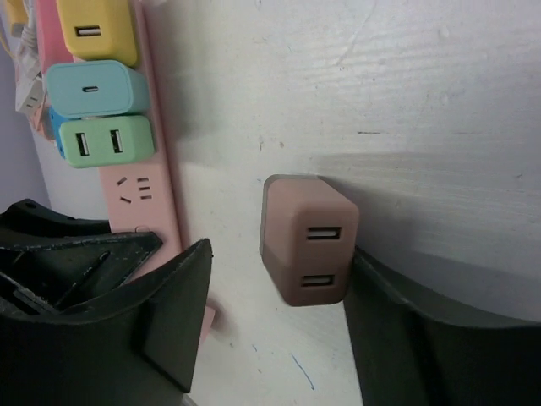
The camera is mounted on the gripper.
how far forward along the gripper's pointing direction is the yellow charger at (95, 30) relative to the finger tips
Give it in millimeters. 90 mm
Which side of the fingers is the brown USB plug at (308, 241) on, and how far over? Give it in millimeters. right 12 mm
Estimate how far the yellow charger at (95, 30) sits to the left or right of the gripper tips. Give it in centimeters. left 8.9 cm
